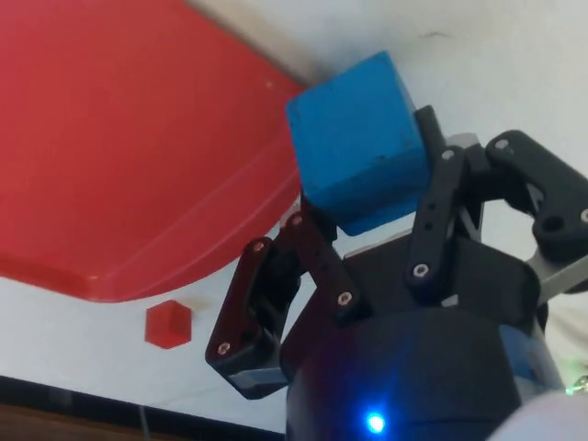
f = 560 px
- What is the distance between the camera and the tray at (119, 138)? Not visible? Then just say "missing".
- Approximately 31.9 cm
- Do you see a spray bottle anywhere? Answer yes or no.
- No
